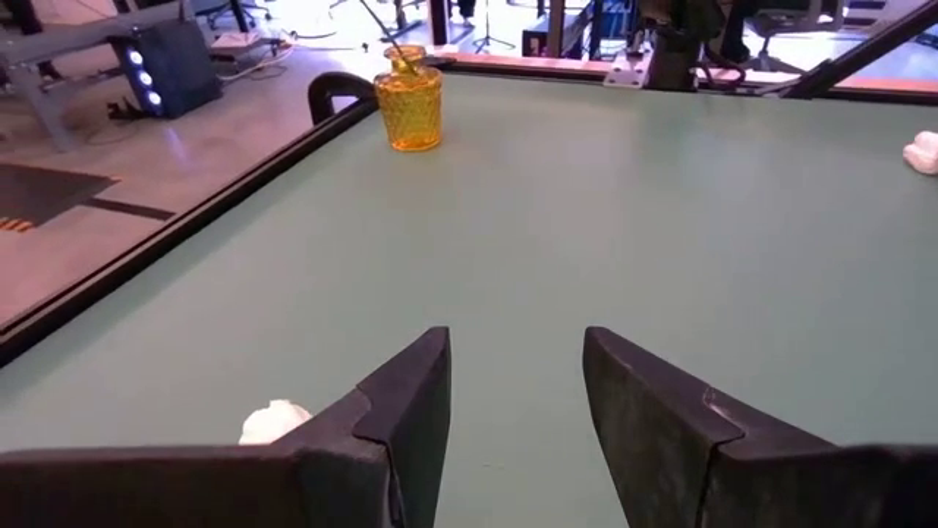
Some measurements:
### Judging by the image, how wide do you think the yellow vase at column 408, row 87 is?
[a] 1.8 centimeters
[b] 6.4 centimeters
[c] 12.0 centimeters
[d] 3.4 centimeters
[b] 6.4 centimeters

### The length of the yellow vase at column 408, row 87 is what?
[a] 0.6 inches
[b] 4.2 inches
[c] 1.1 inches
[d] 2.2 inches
[b] 4.2 inches

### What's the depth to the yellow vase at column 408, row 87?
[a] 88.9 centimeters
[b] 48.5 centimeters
[b] 48.5 centimeters

